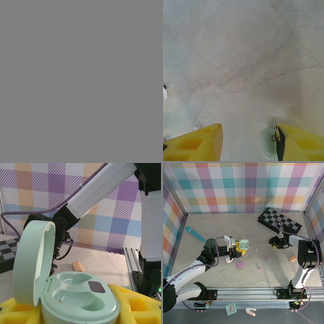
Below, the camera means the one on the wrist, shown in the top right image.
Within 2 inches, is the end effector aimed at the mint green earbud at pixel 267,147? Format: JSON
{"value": true}
